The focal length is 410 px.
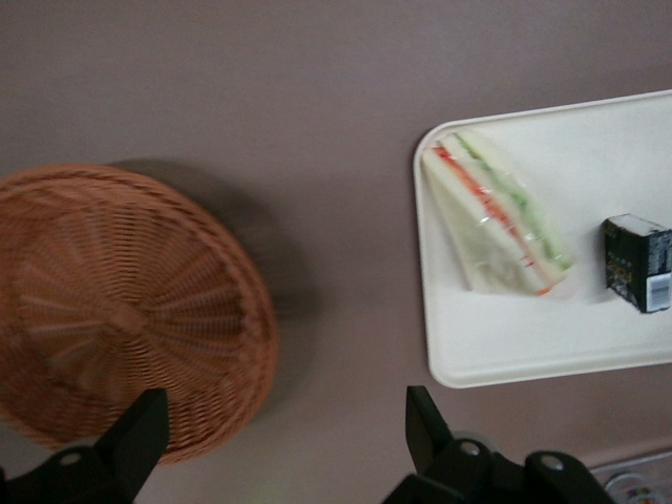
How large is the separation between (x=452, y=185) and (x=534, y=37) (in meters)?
0.132

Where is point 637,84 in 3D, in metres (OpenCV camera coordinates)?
(0.249, -0.144, 0.337)

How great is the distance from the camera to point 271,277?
39.3cm

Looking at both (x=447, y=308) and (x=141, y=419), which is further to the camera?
(x=447, y=308)

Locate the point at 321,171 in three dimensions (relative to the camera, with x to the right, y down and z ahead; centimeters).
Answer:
(-1.5, -7.6, 36.0)

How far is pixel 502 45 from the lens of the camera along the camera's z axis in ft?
1.073

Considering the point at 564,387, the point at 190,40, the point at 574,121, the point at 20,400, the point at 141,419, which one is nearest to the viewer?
the point at 141,419

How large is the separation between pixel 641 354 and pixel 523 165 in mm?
248

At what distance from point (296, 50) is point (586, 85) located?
24.2 cm

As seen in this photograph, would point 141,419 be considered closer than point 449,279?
Yes

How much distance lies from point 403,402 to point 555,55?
0.360 meters

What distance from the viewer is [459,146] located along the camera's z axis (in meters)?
0.349

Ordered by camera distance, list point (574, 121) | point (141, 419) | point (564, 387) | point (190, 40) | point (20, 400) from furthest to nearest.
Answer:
point (564, 387)
point (20, 400)
point (574, 121)
point (190, 40)
point (141, 419)

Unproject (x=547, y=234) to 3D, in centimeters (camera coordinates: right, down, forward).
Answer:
(19.5, -2.1, 37.9)

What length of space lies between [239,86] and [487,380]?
0.374 meters

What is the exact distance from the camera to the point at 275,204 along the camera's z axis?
0.369m

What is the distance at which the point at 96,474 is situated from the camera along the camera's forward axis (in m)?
0.093

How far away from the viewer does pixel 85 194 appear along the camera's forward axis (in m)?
0.336

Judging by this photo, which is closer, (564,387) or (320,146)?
(320,146)

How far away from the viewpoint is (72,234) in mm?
365

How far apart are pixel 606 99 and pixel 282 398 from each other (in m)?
0.417

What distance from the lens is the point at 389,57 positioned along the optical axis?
329mm

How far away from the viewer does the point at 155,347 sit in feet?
1.331
